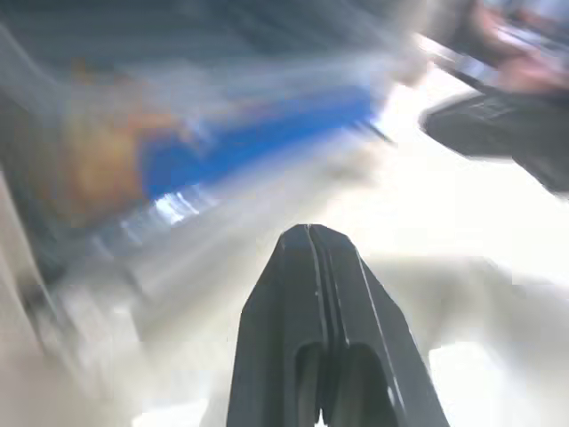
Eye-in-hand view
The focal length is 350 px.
* **point 125,376/point 404,356 closer to camera:** Point 404,356
* **distance between point 117,374 and point 125,376:** 0.3 cm
* **Euclidean distance point 404,356 to point 164,357:** 11.0 cm
* **point 164,357 depth (from camera):** 13.9 cm
* **true distance point 148,357 to point 429,389:** 11.5 cm
* **point 141,398 depth estimate:** 13.2 cm
